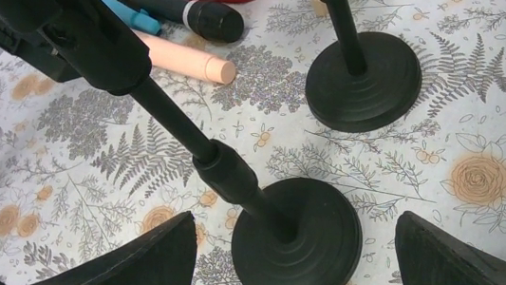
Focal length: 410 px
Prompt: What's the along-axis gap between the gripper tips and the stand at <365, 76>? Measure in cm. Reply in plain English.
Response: The forward distance from the fingertips along the tool axis to the stand at <365, 76> is 22.3 centimetres.

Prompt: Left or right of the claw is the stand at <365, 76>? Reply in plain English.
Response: Compared with the jaws, the stand at <365, 76> is off to the right.

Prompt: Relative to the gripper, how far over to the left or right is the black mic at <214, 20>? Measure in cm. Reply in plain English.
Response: Measured left/right from the fingertips, the black mic at <214, 20> sits 9.1 centimetres to the left.

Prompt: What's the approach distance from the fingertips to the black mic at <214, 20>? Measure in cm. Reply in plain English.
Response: Along the gripper's pointing direction, the black mic at <214, 20> lies ahead of the fingertips by 33.6 centimetres.

